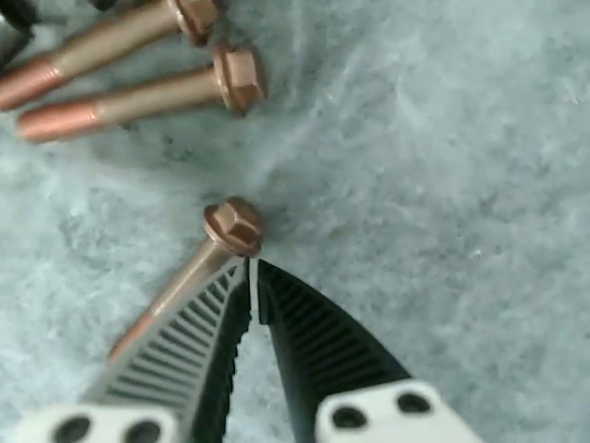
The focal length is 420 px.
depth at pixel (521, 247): 0.124m
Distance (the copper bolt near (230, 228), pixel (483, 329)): 0.086m
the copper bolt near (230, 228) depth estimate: 0.125m
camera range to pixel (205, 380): 0.085m
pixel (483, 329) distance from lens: 0.133m
